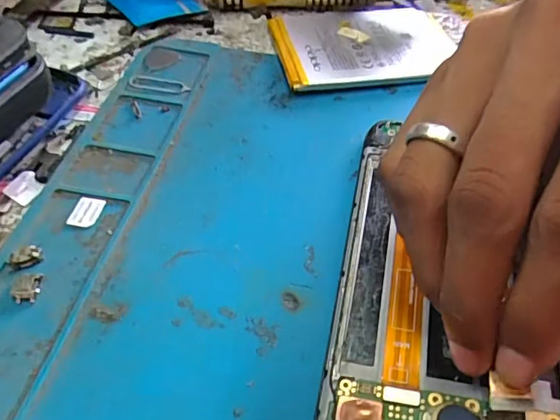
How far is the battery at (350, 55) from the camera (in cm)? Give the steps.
Endpoints: (275, 53), (455, 46)
True size: about 8.7 cm
Apparent size = sqrt((455 - 275)^2 + (53 - 46)^2) = 180 px
Focal length: about 480 px
Depth = focal length * true size / apparent size = 480 * 8.7 / 180 = 23.2 cm
